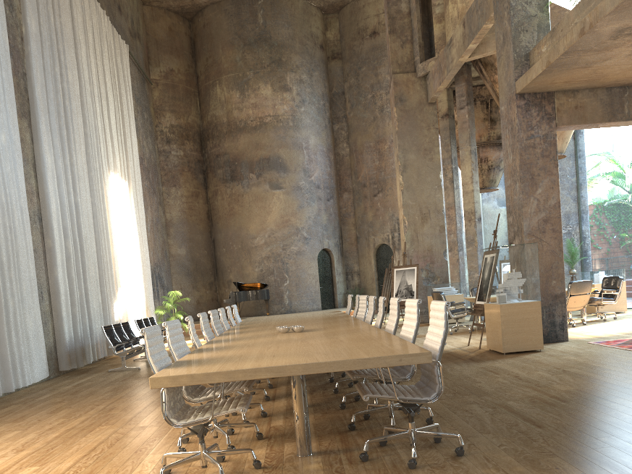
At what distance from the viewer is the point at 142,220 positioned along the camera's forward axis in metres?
19.0

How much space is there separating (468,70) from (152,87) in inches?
476

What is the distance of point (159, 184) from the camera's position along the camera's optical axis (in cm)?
2305

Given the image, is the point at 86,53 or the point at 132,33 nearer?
the point at 86,53

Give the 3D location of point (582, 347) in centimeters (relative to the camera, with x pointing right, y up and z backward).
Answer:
(381, -157, -890)

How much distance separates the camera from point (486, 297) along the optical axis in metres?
48.2

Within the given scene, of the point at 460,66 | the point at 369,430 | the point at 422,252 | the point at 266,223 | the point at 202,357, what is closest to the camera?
the point at 202,357

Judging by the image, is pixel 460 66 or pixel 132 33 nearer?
pixel 460 66

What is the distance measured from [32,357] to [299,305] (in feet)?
45.1

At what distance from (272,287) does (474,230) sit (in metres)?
9.17

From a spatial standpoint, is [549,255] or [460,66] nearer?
[549,255]

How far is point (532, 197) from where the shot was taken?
9.97m

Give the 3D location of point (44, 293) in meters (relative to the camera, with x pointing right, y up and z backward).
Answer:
(-4.76, -1.00, -11.23)

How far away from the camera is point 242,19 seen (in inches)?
939

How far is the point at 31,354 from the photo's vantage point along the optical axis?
9.94 metres

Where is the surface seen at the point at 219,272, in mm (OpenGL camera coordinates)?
(-3668, -1362, -24407)

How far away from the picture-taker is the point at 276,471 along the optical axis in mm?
4007

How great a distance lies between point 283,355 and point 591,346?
6.43 meters

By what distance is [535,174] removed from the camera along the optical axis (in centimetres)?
1000

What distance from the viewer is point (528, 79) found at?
9.58 metres

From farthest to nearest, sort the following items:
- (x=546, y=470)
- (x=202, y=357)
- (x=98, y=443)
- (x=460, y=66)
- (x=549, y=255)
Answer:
(x=460, y=66) → (x=549, y=255) → (x=98, y=443) → (x=202, y=357) → (x=546, y=470)

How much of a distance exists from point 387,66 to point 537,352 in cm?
1710

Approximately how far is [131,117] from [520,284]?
18309 millimetres
